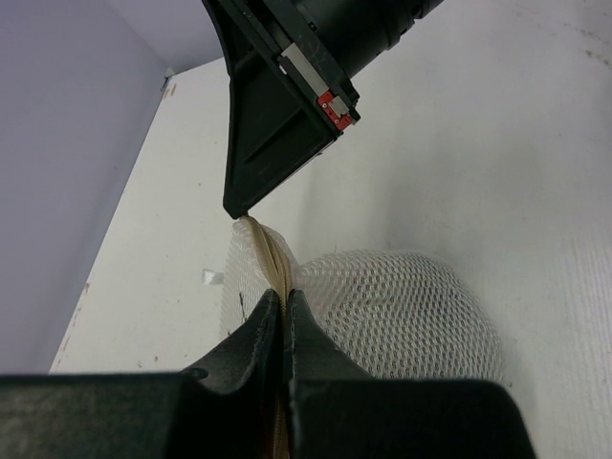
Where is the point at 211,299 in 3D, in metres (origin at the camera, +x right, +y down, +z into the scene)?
(-0.120, 0.080, 0.445)

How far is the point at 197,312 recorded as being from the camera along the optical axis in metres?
0.446

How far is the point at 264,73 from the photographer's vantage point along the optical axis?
204 mm

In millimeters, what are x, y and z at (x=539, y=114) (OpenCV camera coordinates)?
(218, -113, 353)

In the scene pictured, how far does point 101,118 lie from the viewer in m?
0.662

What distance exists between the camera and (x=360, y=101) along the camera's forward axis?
473mm

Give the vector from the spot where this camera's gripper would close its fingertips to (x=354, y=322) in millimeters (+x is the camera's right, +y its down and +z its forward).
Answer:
(29, 19, 33)

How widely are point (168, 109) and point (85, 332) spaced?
16.39 inches

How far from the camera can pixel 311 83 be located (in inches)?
7.26

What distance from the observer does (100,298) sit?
0.545 metres

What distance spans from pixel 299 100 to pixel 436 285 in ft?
0.411

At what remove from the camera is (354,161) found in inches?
17.15

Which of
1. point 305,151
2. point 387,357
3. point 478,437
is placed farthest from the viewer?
point 305,151

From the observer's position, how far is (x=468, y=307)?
21.0 centimetres

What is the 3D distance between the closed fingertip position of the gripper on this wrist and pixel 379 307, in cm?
6.0

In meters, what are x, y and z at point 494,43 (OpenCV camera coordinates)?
(0.205, -0.212, 0.414)

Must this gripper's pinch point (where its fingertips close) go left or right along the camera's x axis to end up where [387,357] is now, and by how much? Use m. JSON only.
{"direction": "right", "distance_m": 0.045}

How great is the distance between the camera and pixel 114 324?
1.663 feet

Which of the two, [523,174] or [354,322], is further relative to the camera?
[523,174]

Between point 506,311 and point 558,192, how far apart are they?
113 mm

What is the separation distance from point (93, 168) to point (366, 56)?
60.4 centimetres

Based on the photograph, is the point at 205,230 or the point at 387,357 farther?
the point at 205,230

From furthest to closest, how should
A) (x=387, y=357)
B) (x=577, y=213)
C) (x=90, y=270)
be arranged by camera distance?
(x=90, y=270) > (x=577, y=213) > (x=387, y=357)

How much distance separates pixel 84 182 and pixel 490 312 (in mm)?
643

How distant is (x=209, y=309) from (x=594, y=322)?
36.8 centimetres

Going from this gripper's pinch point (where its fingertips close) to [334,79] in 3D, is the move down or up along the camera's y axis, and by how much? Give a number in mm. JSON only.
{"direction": "up", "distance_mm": 99}

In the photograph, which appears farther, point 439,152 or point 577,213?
point 439,152
